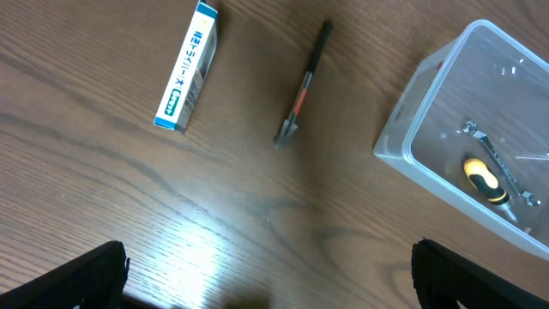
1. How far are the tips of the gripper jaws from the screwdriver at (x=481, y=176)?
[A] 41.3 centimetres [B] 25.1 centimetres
A
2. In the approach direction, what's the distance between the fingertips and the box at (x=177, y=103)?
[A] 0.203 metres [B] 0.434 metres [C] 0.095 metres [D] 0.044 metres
A
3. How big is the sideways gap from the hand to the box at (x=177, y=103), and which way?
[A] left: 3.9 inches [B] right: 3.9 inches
A
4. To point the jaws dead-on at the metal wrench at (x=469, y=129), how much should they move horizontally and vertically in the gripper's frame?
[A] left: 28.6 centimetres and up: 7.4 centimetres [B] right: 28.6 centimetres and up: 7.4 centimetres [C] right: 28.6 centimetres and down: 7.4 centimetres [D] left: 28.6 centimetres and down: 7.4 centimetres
C
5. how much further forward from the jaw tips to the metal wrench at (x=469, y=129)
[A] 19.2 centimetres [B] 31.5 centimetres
B
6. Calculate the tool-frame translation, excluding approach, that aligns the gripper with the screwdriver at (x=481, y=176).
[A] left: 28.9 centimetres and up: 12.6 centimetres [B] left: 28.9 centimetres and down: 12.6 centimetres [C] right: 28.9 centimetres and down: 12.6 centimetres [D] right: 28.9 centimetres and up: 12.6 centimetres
C
